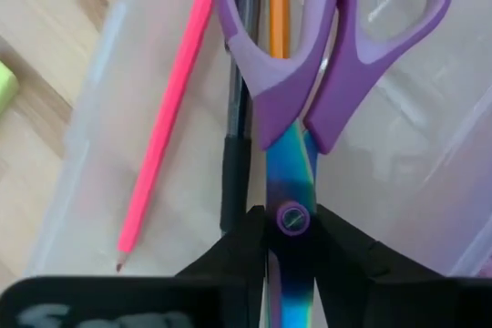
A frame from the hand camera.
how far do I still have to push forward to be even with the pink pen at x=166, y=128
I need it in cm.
2.8 cm
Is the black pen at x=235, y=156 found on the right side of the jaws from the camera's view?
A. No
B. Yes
A
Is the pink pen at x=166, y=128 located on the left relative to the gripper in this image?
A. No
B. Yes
B
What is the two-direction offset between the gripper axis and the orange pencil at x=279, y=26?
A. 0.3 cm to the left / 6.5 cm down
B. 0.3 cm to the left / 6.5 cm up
B
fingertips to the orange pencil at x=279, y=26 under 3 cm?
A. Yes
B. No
B
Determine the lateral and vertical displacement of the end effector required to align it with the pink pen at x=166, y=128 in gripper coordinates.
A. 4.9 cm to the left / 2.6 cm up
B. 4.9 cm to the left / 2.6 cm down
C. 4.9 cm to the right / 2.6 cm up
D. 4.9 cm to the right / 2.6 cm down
A
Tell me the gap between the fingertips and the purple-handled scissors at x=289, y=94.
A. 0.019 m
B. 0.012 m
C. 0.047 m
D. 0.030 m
C
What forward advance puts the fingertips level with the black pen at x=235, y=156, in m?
0.013 m
